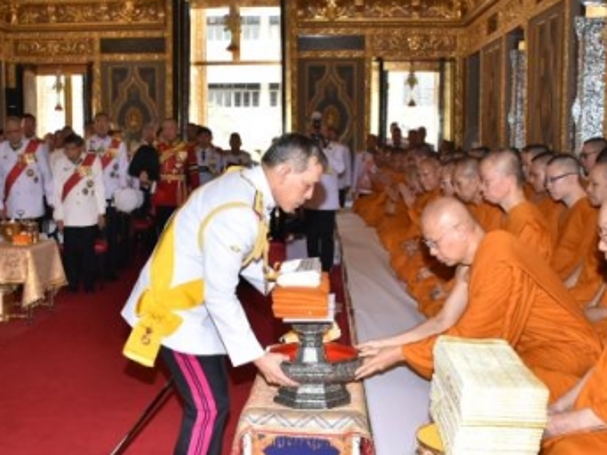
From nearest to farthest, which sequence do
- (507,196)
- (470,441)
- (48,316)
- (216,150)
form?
(470,441)
(507,196)
(48,316)
(216,150)

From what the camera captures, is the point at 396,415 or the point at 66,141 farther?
the point at 66,141

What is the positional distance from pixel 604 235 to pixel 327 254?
7460 mm

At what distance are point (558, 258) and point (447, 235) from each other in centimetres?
257

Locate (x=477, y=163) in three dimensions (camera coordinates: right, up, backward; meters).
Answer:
(1.12, 0.41, -6.09)

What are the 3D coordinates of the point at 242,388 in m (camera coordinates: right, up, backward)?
(-0.38, -1.00, -5.75)

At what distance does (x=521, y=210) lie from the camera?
4344mm

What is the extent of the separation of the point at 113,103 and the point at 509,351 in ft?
47.1

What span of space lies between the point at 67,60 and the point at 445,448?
14903 millimetres

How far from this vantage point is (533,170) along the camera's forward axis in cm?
677

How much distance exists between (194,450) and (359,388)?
2.20ft

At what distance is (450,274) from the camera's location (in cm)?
591

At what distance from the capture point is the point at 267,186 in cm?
331

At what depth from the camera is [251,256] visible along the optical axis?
132 inches

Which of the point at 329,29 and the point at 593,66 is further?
the point at 329,29

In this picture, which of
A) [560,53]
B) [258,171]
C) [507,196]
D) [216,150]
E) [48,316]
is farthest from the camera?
[216,150]

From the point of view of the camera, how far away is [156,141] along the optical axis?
1077 cm

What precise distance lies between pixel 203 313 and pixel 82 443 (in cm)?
165

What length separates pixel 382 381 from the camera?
3967 millimetres

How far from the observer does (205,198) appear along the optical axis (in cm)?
333

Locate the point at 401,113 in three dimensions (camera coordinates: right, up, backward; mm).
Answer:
(1673, 1944, -16186)

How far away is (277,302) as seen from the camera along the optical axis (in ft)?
10.9

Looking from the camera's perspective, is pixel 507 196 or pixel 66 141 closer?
pixel 507 196
